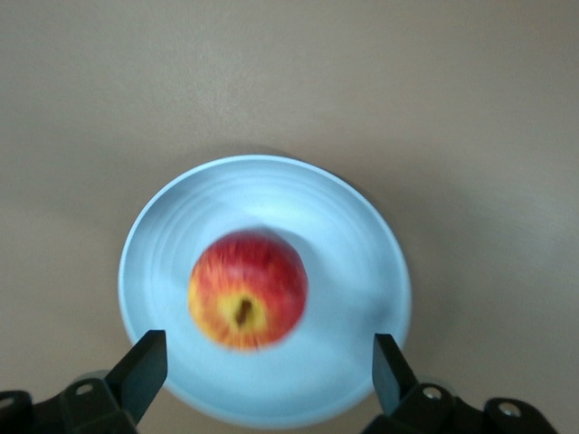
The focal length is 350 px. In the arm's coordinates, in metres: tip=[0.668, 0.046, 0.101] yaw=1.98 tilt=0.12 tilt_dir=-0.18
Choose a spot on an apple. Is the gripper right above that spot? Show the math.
Apple: at (248, 290)
Spot straight below the gripper: (279, 314)
Gap right in the image ≈ -0.017 m
Gap up in the image ≈ 0.016 m
Image right, in the arm's axes = (cos(yaw), sin(yaw)) = (cos(1.98), sin(1.98)) = (-0.398, 0.917)
Image up, in the arm's axes = (-sin(yaw), cos(yaw)) = (-0.917, -0.398)
Move = gap right * image right + gap up * image up = -0.017 * (-0.398, 0.917) + 0.016 * (-0.917, -0.398) = (-0.008, -0.022) m
Goal = tip + move = (0.668, 0.046) + (-0.008, -0.022) = (0.660, 0.024) m
Distance to move = sqrt((-0.008)^2 + (-0.022)^2) = 0.023 m
Lined up (within 0.02 m)? 0.023 >= 0.02, so no
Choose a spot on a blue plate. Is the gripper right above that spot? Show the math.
Blue plate: at (352, 235)
Spot straight below the gripper: (279, 314)
Gap right in the image ≈ 0.046 m
Gap up in the image ≈ 0.037 m
Image right, in the arm's axes = (cos(yaw), sin(yaw)) = (cos(1.98), sin(1.98)) = (-0.398, 0.917)
Image up, in the arm's axes = (-sin(yaw), cos(yaw)) = (-0.917, -0.398)
Move = gap right * image right + gap up * image up = 0.046 * (-0.398, 0.917) + 0.037 * (-0.917, -0.398) = (-0.052, 0.027) m
Goal = tip + move = (0.668, 0.046) + (-0.052, 0.027) = (0.616, 0.073) m
Distance to move = sqrt((-0.052)^2 + 0.027^2) = 0.059 m
Lined up (within 0.02 m)? 0.059 >= 0.02, so no
